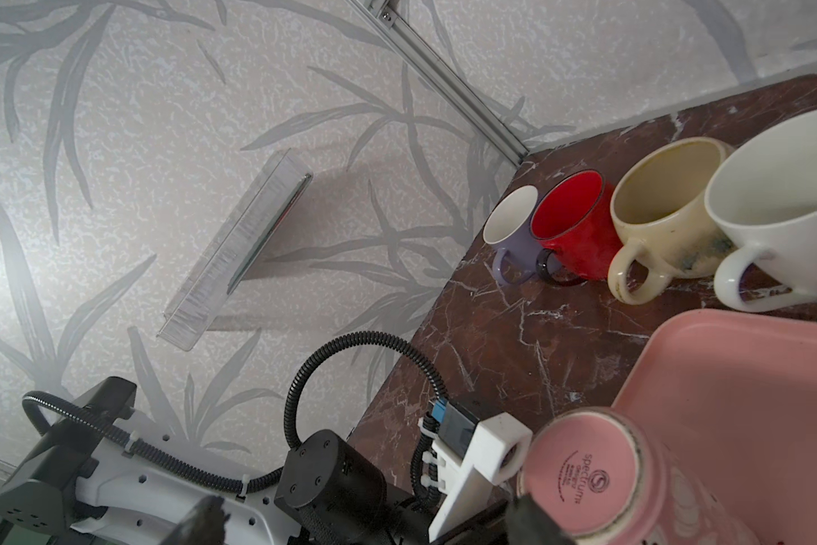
Q: If the pink ghost-print mug at (638, 512) stays put, which way does the pink tray at (776, 402) go to reach it, right or left? Return JSON.
A: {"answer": "left"}
Q: If the goal is alignment with the white mug at (807, 193), is the correct sideways move for the gripper right or left? Return JSON.
A: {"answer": "right"}
Q: Which way, up or down in the image, would the white mug at (807, 193) have to slide to end up at the pink tray at (776, 402)? Return JSON.
A: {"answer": "down"}
Q: Say whether the pink tray at (776, 402) appears up or down from the pink ghost-print mug at (638, 512) in the image. Return JSON.
A: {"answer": "up"}
Q: Relative to the camera, is the pink tray at (776, 402) closer or farther than the pink ghost-print mug at (638, 512)? Return JSON.
A: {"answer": "farther"}
Q: The pink ghost-print mug at (638, 512) stays put while the white mug at (807, 193) is moved to it. Is that move closer to the camera or farther from the camera? Return JSON.
A: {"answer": "closer"}
